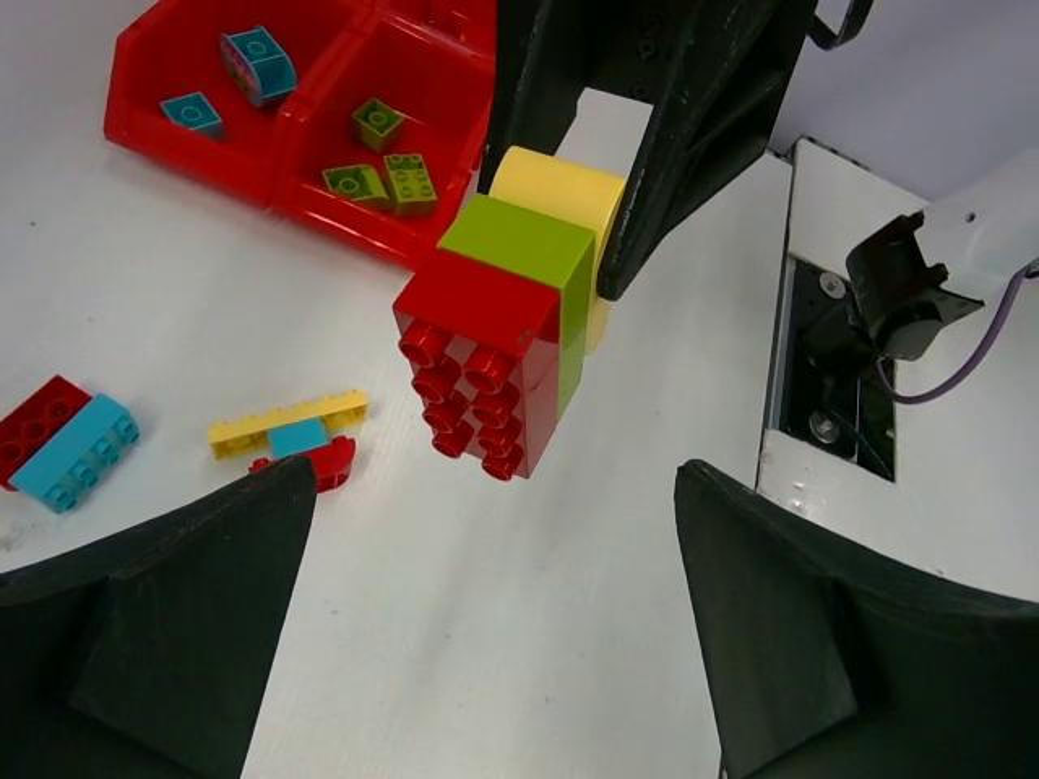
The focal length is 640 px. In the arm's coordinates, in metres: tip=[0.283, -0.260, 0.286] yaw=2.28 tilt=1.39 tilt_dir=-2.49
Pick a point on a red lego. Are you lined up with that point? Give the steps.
Red lego: pixel (478, 323)
Going straight down, the gripper lands at: (376, 635)
Gap right in the image ~ -0.011 m (as if seen from straight overhead; perspective puts the point's pixel right of the landing spot)
Gap up in the image ~ 0.018 m
Image right, in the arm's axes = (cos(yaw), sin(yaw)) = (cos(2.28), sin(2.28)) = (-0.651, 0.759)
Image up, in the arm's axes = (-sin(yaw), cos(yaw)) = (-0.759, -0.651)
Move = gap right * image right + gap up * image up = -0.011 * (-0.651, 0.759) + 0.018 * (-0.759, -0.651) = (-0.007, -0.020) m
Target = tip + move = (0.283, -0.260) + (-0.007, -0.020) = (0.276, -0.280) m
Distance to move = sqrt((-0.007)**2 + (-0.020)**2) = 0.021 m
Lined up (within 0.02 m)? 0.021 >= 0.02, so no
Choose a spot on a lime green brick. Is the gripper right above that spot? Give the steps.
Lime green brick: pixel (359, 182)
Going straight down, the gripper lands at: (376, 635)
Gap right in the image ~ -0.051 m
Gap up in the image ~ 0.323 m
Image right, in the arm's axes = (cos(yaw), sin(yaw)) = (cos(2.28), sin(2.28)) = (-0.651, 0.759)
Image up, in the arm's axes = (-sin(yaw), cos(yaw)) = (-0.759, -0.651)
Move = gap right * image right + gap up * image up = -0.051 * (-0.651, 0.759) + 0.323 * (-0.759, -0.651) = (-0.212, -0.249) m
Target = tip + move = (0.283, -0.260) + (-0.212, -0.249) = (0.071, -0.509) m
Distance to move = sqrt((-0.212)**2 + (-0.249)**2) = 0.327 m
Lined up (within 0.02 m)? 0.327 >= 0.02, so no
